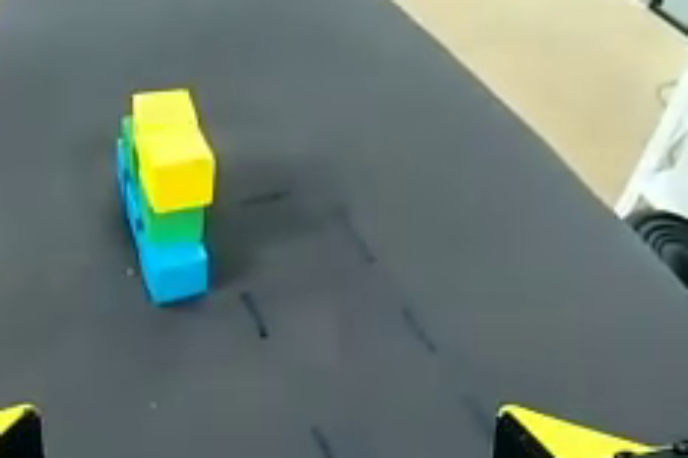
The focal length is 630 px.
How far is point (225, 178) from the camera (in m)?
0.419
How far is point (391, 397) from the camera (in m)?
0.308
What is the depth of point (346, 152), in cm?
45.7
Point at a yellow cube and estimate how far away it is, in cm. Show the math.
Location: (169, 152)
Endpoints: (175, 128), (175, 211)
Span in pixels = 211 - 128 = 83 px
Real span: about 4.0 cm
Depth = focal length * real span / span in pixels = 630 * 4.0 / 83 = 30.4 cm
